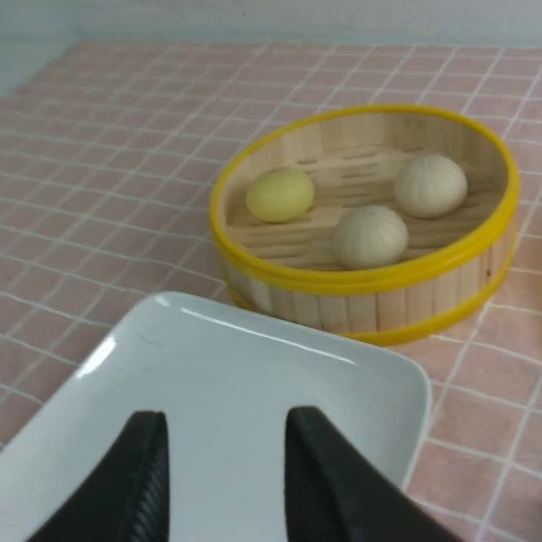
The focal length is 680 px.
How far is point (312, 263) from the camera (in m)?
0.516
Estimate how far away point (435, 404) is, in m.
0.426
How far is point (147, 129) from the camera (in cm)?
79.8
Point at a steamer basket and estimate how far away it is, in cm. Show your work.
Pixel: (384, 306)
Endpoints: (211, 224), (513, 224)
Size in pixels = 513 - 211 = 302 px
True size ≈ 21.0 cm
Depth = focal length * true size / size in pixels = 680 * 21.0 / 302 = 47.3 cm
